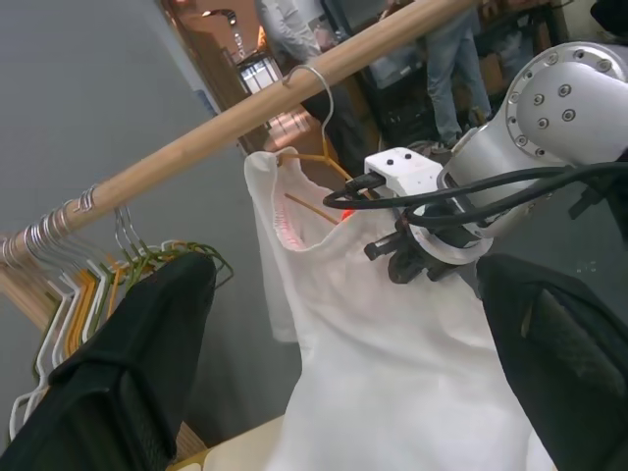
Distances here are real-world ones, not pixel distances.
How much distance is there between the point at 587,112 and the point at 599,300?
17.6 cm

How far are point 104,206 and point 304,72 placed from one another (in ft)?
0.769

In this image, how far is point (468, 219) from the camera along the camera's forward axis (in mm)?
234

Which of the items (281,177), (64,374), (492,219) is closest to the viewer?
(64,374)

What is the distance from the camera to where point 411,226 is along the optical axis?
0.269 m

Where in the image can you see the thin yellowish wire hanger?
[306,158]

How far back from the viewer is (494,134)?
0.791 ft

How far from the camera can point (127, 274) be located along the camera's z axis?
40.4 centimetres

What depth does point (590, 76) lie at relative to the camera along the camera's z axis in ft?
0.638

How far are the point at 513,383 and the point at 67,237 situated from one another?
0.434 metres

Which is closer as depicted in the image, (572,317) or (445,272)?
(572,317)

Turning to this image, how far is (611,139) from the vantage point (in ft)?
0.628

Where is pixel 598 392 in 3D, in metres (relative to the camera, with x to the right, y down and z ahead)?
(0.046, 0.025, 0.061)

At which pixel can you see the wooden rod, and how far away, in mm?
[197,147], 344 mm

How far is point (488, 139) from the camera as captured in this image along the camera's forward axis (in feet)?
0.799

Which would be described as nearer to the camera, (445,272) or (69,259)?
(445,272)

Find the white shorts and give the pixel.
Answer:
[392,373]

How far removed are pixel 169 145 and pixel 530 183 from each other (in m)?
0.292

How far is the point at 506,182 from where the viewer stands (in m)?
0.223

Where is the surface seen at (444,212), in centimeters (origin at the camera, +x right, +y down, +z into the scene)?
(8.9, -1.7, 25.9)
